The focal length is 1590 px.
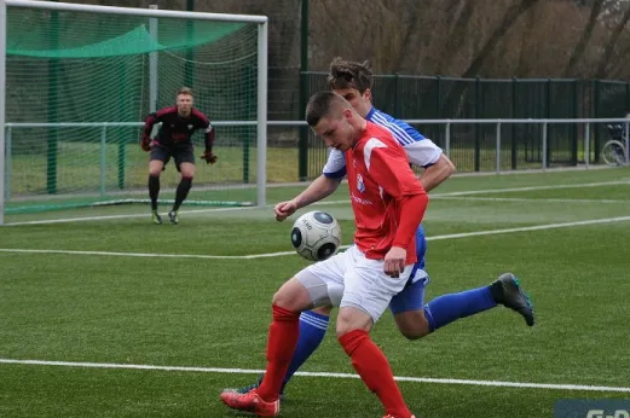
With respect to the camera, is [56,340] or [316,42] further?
[316,42]

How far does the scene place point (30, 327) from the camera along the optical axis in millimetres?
10624

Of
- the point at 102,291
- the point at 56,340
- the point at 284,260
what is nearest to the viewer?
the point at 56,340

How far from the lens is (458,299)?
8.06 metres

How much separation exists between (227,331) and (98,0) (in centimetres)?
1809

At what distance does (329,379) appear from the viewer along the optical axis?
28.2ft

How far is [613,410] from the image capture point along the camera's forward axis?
7.63 m

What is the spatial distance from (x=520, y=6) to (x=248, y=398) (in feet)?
134

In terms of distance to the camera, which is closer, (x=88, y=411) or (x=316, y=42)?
(x=88, y=411)

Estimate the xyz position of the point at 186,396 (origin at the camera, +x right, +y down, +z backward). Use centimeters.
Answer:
(-65, 95, -808)

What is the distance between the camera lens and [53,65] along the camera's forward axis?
24.2 metres

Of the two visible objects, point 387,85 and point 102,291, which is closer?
point 102,291

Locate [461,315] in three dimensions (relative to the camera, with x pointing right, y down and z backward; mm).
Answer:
(739, 540, -8031)

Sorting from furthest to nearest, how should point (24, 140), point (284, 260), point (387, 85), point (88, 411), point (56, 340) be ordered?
point (387, 85), point (24, 140), point (284, 260), point (56, 340), point (88, 411)

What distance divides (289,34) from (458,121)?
4.30 metres

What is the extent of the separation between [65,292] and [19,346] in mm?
2822

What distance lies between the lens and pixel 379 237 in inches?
288

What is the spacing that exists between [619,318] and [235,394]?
4.25 m

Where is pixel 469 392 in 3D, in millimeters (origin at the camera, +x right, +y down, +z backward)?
(799, 946, -8213)

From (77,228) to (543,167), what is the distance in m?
19.1

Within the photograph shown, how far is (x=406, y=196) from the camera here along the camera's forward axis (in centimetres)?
708

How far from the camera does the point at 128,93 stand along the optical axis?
24005 millimetres

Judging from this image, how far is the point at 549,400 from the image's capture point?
26.1 ft
